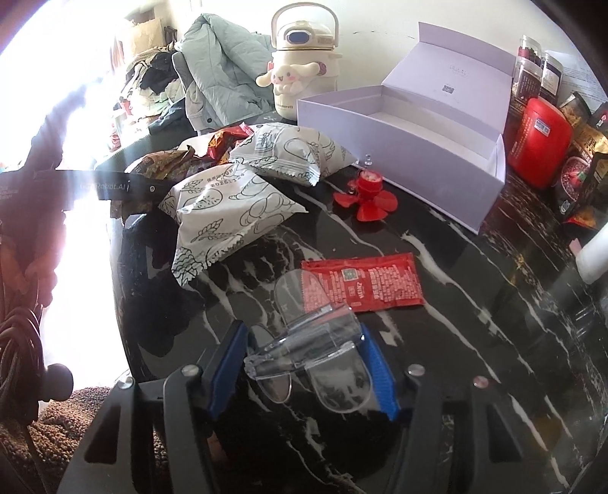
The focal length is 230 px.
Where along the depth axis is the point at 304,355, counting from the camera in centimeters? 10.5 cm.
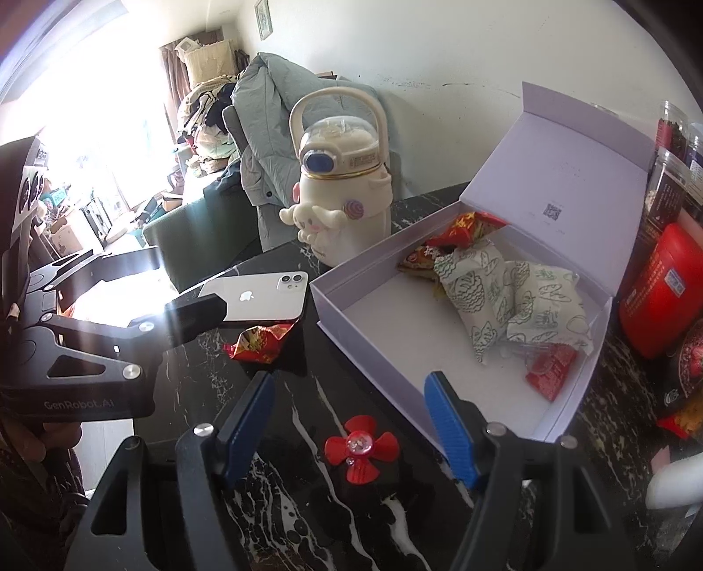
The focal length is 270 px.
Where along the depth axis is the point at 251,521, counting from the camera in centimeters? 15.1 cm.
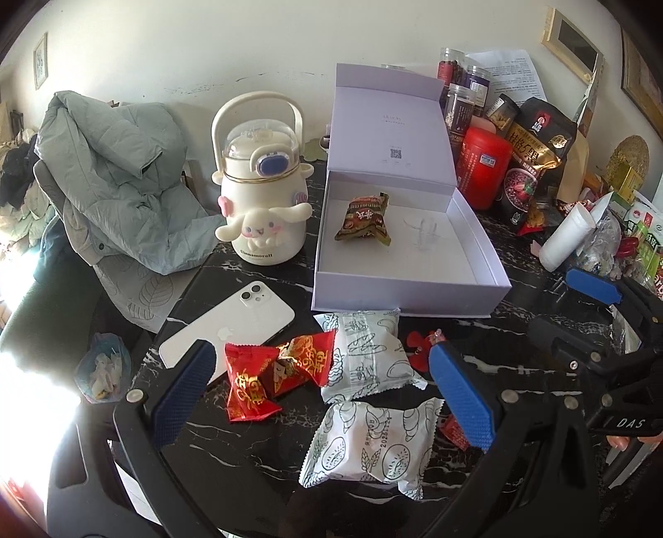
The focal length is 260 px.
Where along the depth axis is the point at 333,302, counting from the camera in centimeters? 26.4 cm.
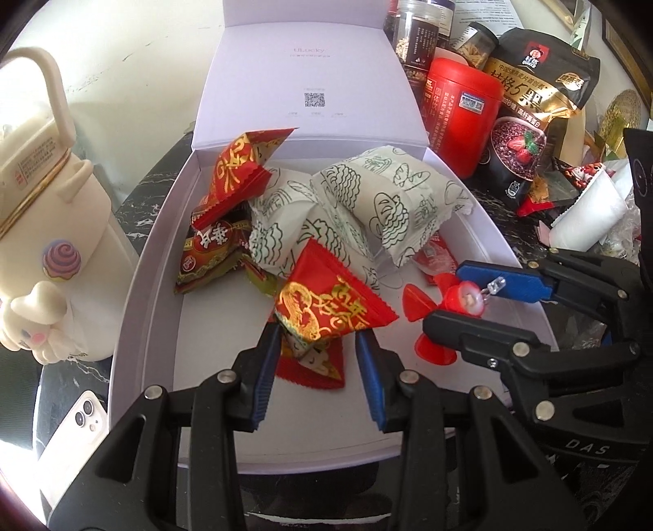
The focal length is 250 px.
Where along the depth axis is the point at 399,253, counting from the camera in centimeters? 14.2 cm.
